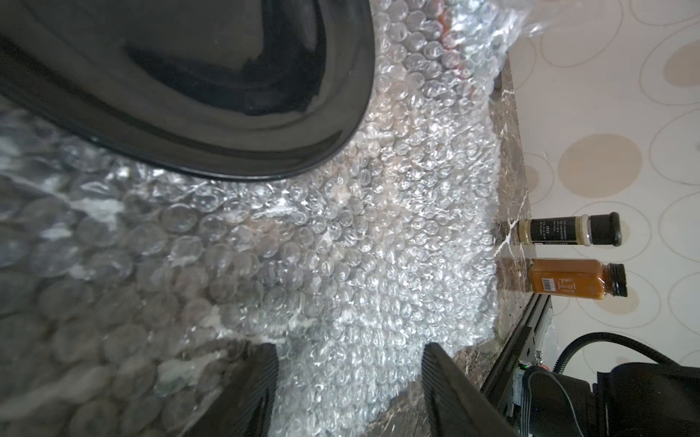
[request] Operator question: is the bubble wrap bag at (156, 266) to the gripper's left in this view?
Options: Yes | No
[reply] Yes
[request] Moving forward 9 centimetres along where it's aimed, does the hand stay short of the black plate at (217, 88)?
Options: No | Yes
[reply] No
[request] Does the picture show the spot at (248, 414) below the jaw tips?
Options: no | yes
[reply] yes
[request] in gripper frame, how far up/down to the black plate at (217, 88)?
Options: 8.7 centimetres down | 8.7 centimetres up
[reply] 8.7 centimetres up
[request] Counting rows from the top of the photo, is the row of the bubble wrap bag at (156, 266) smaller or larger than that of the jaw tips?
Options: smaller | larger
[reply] smaller
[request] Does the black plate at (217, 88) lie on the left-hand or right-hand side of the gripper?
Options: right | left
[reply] left
